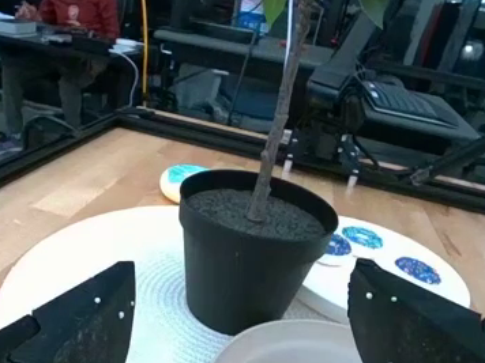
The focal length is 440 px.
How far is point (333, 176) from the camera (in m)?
0.741
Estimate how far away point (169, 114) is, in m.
0.855
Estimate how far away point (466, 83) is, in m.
3.168
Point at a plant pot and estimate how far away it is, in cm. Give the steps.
Pixel: (247, 268)
Endpoints: (184, 252), (323, 252)
Span in pixels = 323 − 184 = 139 px
Real span ≈ 10.0 cm
Distance from the camera = focal length × real span / span in pixels = 440 × 10.0 / 139 = 31.7 cm
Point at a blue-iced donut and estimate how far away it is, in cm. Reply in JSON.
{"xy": [410, 264], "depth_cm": 45.4}
